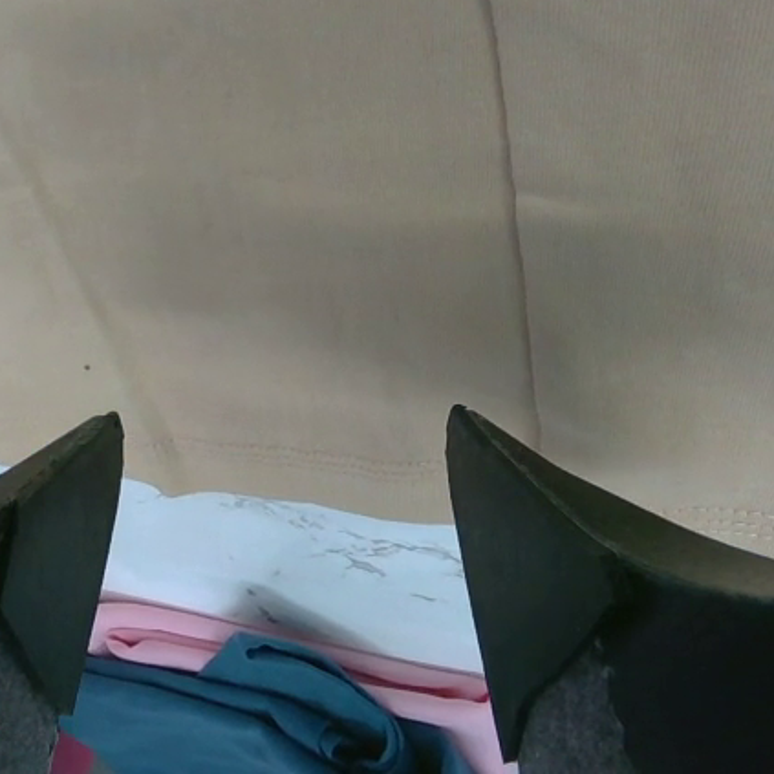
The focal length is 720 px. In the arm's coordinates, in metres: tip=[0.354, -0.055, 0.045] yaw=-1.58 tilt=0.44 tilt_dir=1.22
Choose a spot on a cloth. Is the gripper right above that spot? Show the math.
Cloth: at (269, 705)
Where the gripper would land: (338, 332)
Error right in the image ~ -0.009 m
Error up in the image ~ -0.173 m
Image right, in the arm's axes = (cos(yaw), sin(yaw)) = (cos(-1.58), sin(-1.58)) = (-0.009, -1.000)
Image up, in the arm's axes = (-sin(yaw), cos(yaw)) = (1.000, -0.009)
Move = error right * image right + error up * image up = -0.009 * (-0.009, -1.000) + (-0.173) * (1.000, -0.009) = (-0.173, 0.011) m
New position = tip + move = (0.354, -0.055) + (-0.173, 0.011) = (0.181, -0.044) m
Length of the move = sqrt((-0.173)**2 + 0.011**2) = 0.173 m
Lined up (within 0.02 m)? 0.173 >= 0.02, so no
